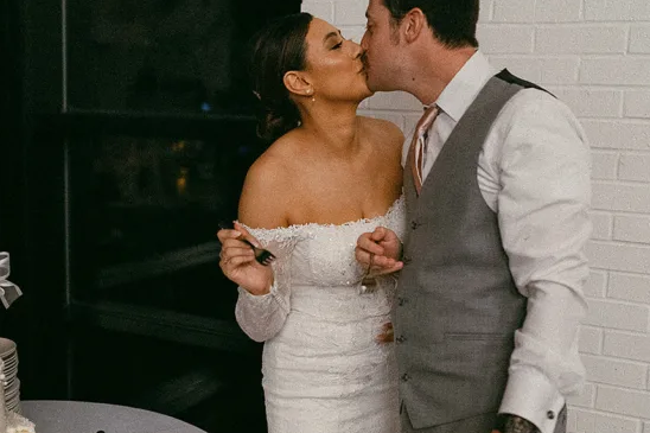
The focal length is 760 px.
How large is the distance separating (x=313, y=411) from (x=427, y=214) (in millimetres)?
697

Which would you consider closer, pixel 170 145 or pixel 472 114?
pixel 472 114

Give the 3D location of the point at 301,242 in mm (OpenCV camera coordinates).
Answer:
(-60, 68, 1977)

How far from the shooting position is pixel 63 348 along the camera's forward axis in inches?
129

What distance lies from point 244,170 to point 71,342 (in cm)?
119

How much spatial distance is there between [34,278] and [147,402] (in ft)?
2.29

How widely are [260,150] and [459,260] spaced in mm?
1302

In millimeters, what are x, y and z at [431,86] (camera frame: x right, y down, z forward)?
(236, -289, 1690)

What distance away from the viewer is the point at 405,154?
226cm

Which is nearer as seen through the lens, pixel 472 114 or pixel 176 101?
pixel 472 114

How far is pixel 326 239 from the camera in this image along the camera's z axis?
6.44 feet

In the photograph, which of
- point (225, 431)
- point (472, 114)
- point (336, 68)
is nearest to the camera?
point (472, 114)

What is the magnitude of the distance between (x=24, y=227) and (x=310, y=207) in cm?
162

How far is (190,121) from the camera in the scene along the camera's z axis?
276 centimetres

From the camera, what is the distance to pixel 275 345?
205 centimetres

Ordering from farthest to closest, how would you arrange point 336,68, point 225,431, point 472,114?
point 225,431 > point 336,68 > point 472,114

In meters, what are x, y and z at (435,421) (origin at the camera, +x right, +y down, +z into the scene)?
(0.24, 0.44, 1.60)

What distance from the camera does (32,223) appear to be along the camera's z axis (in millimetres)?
3144

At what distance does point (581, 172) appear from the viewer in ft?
4.73

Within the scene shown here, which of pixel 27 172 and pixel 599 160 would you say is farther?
pixel 27 172

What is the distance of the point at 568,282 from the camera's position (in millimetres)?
1397

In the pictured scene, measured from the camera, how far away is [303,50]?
1.97 meters

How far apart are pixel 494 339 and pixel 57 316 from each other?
2.28m
